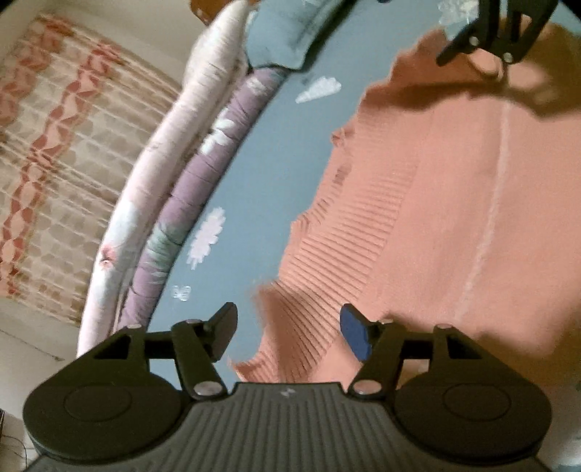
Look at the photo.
Which lies at the greater depth: the spot at pixel [478, 266] or the spot at pixel [235, 47]?
The spot at pixel [235, 47].
Say which is nearer to the lens: the spot at pixel [106, 105] or the spot at pixel [178, 224].
The spot at pixel [178, 224].
Where along the depth axis is the spot at pixel [491, 236], counting from the camera?
153 mm.
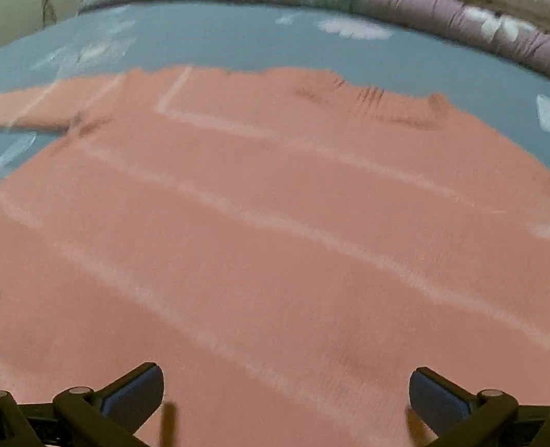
Which lies at the greater depth: the spot at pixel [12, 206] or the spot at pixel [48, 411]?
The spot at pixel [12, 206].
Say which is nearer to the lens: the spot at pixel [419, 212] or the spot at pixel [187, 402].
The spot at pixel [187, 402].
Where along the depth axis is the spot at pixel [42, 266], counting from the camera?
212 mm.
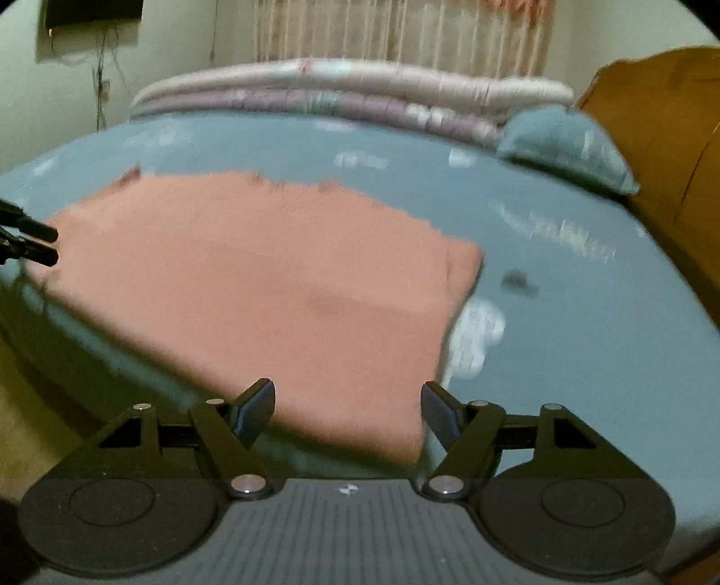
Which lies at the greater depth: the spot at pixel [148, 500] or the spot at pixel [611, 226]?
The spot at pixel [611, 226].
Say which is nearer to the lens: the spot at pixel [123, 373] or the spot at pixel [360, 41].
The spot at pixel [123, 373].
Where along the depth axis is the spot at pixel [80, 168], counting from the camera?
539 mm.
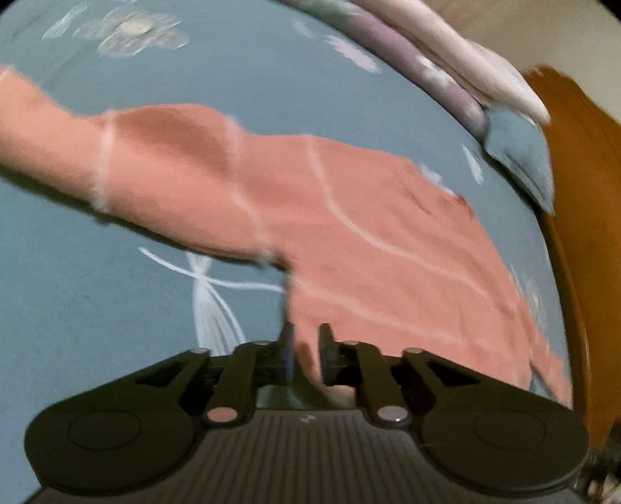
Which lies at the greater depth: the spot at pixel [488, 182] or the spot at pixel [93, 308]?
The spot at pixel [488, 182].
Say which is nearer to the lens: the spot at pixel [357, 277] or the spot at pixel [354, 46].
The spot at pixel [357, 277].
Where along the depth axis is the spot at pixel [156, 178], counting from the camera?
176 mm.
